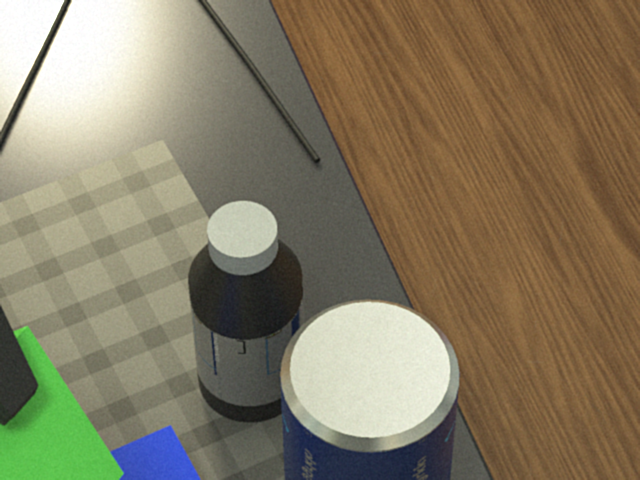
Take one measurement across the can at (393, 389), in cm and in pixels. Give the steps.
True size ≈ 7.3 cm
Edges: (281, 389), (458, 389)
Size in pixels = 458 − 281 = 177 px
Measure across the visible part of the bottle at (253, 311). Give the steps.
True size ≈ 4.9 cm
Edges: (191, 313), (302, 310)
Size in pixels = √((302 − 191)² + (313 − 310)²) = 111 px
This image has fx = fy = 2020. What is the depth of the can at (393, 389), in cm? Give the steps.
Depth = focal length × true size ÷ size in pixels = 2020 × 7.3 ÷ 177 = 83.3 cm
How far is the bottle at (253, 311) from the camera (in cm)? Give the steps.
Depth = focal length × true size ÷ size in pixels = 2020 × 4.9 ÷ 111 = 89.2 cm
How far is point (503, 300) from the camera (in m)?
1.771
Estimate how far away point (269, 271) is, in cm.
87.3
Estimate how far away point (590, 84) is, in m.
1.917
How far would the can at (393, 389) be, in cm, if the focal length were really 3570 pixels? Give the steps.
Depth = focal length × true size ÷ size in pixels = 3570 × 7.3 ÷ 177 = 147.2 cm
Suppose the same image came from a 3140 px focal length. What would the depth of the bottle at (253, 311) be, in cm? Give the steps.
Depth = focal length × true size ÷ size in pixels = 3140 × 4.9 ÷ 111 = 138.6 cm
